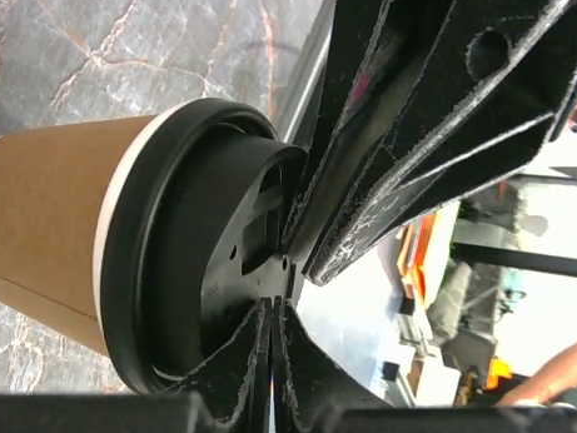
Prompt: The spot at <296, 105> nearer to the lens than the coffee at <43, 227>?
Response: No.

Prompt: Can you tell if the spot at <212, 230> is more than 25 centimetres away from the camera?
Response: No.

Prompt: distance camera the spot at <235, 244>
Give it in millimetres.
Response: Somewhere near 120 millimetres.

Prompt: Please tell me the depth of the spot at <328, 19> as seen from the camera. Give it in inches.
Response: I'd estimate 16.7 inches.

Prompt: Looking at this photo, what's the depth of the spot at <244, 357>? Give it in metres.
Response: About 0.095 metres.

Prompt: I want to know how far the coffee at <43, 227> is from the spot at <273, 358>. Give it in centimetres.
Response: Around 6.8 centimetres, point to point.

